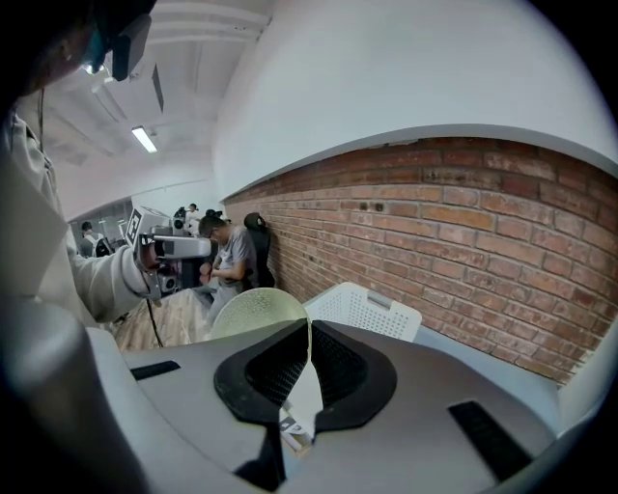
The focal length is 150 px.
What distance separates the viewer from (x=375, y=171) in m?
0.49

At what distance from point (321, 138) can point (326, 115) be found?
90 millimetres

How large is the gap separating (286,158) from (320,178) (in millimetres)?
207

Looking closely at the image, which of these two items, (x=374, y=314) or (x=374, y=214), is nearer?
(x=374, y=314)

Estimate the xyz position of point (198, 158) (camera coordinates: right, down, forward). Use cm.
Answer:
(-299.7, -246.3, 300.2)

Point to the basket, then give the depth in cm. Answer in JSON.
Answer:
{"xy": [362, 310], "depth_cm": 44.0}

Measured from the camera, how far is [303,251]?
1046 millimetres

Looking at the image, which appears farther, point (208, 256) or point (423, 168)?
point (423, 168)

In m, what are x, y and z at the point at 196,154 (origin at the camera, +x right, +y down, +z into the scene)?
(-3.035, -2.556, 2.932)

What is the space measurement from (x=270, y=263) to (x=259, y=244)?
42.6 centimetres

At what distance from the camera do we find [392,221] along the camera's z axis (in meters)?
0.50

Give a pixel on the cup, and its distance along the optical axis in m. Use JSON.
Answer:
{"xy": [257, 314], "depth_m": 0.121}

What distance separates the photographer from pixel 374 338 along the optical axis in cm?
7.1

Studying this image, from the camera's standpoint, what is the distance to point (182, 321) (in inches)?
55.68

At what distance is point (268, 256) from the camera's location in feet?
5.52

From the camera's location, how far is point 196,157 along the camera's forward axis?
2.96 metres

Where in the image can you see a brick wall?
(463, 233)

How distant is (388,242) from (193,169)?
473.5 centimetres

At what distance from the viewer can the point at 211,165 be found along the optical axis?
10.765 ft

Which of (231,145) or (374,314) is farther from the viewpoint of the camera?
(231,145)
